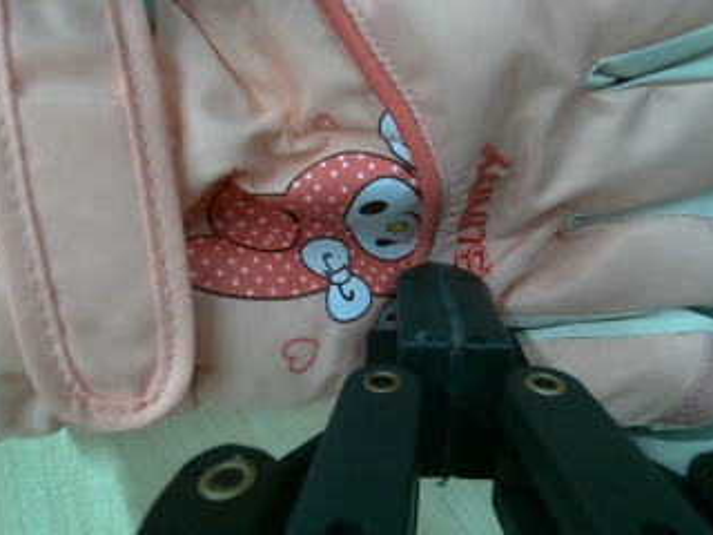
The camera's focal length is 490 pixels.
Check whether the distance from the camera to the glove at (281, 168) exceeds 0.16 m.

No

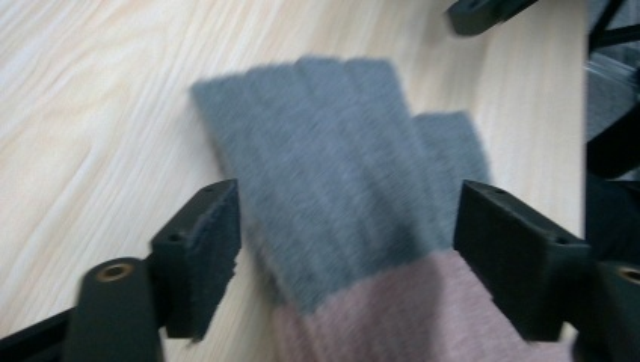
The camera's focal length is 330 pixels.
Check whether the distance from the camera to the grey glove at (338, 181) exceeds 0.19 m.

No

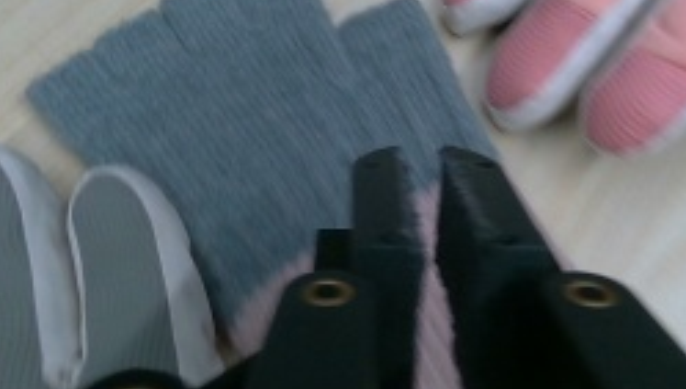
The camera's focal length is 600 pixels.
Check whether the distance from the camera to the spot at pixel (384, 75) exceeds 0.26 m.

No

